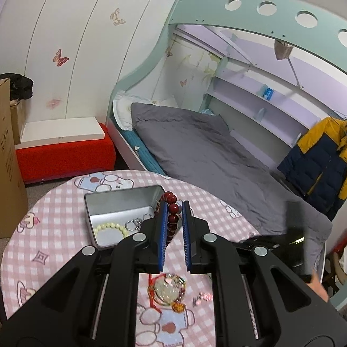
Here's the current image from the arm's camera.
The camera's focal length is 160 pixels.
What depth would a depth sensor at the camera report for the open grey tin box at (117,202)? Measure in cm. 28.5 centimetres or so.
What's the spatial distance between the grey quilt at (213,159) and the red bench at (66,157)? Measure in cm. Around 100.6 centimetres.
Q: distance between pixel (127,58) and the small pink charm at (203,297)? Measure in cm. My estimate is 147.3 centimetres.
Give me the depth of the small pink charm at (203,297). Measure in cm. The small pink charm at (203,297) sits about 22.0 centimetres away.
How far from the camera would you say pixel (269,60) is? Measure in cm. 120.9 centimetres, roughly.
